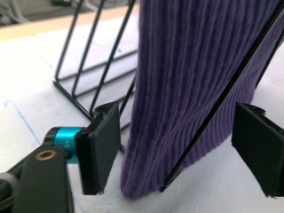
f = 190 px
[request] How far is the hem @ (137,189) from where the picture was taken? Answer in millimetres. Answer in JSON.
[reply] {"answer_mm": 129}
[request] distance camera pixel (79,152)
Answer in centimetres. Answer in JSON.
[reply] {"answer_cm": 7.2}
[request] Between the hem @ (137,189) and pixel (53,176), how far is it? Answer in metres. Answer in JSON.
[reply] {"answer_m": 0.085}
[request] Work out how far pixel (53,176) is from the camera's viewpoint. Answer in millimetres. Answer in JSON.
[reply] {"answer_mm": 55}
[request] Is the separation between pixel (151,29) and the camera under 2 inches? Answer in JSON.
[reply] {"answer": false}
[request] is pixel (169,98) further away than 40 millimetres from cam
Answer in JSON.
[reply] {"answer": true}
